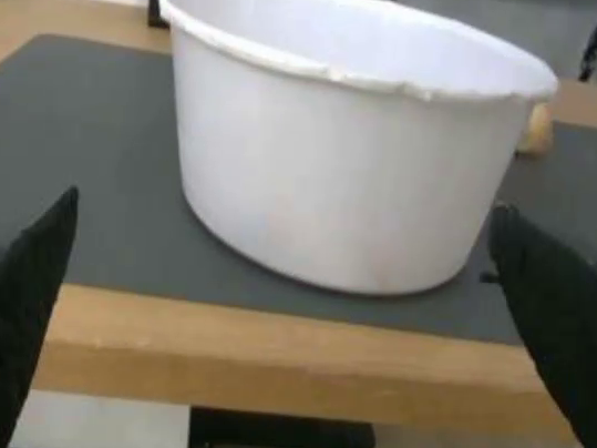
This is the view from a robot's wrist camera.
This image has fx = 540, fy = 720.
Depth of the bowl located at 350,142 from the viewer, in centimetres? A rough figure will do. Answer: 25 centimetres
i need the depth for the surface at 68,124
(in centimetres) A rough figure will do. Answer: 41 centimetres
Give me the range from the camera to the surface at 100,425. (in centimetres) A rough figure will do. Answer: 112 centimetres
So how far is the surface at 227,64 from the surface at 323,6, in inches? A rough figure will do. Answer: 8 inches
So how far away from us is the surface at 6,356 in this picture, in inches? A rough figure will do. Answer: 4 inches
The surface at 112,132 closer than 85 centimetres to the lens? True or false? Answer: true
